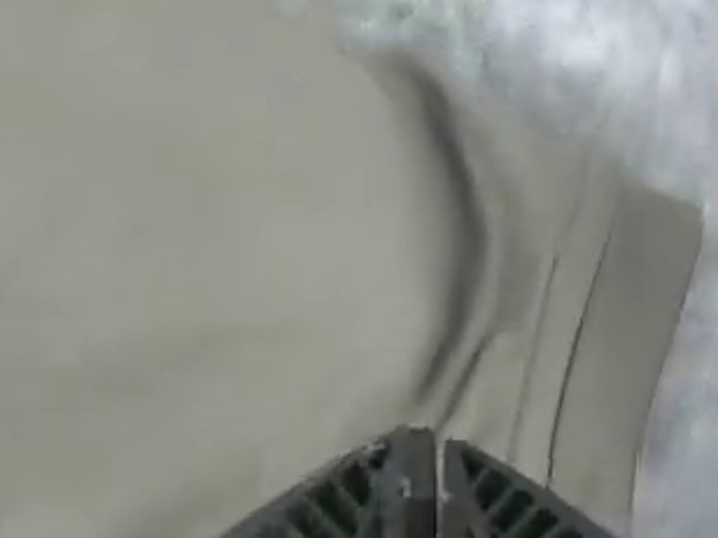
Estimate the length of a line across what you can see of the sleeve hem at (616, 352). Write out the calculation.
True size ≈ 1.9 cm
Edges: (573, 342), (664, 365)
Size in pixels = sqrt((664 - 573)^2 + (365 - 342)^2) = 94 px
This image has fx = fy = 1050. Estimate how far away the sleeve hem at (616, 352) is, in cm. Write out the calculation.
Depth = focal length * true size / size in pixels = 1050 * 1.9 / 94 = 21.2 cm
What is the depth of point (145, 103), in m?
0.183
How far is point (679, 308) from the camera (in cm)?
20.4
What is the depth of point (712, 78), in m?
0.195
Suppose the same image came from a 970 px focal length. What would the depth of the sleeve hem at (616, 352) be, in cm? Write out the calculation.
Depth = focal length * true size / size in pixels = 970 * 1.9 / 94 = 19.6 cm
